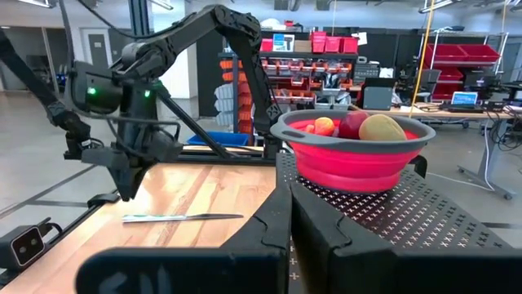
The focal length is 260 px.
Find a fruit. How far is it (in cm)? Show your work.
Location: (381, 129)
Edges: (360, 127), (400, 127)
Span in pixels = 400 − 360 = 40 px
Physical span ≈ 4.7 cm
Distance from the camera = focal length × physical span / span in pixels = 260 × 4.7 / 40 = 30.6 cm
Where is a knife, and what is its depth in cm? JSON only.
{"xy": [129, 217], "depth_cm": 51.2}
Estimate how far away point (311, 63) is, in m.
2.277
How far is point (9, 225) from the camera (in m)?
1.856
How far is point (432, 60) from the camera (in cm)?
388.7
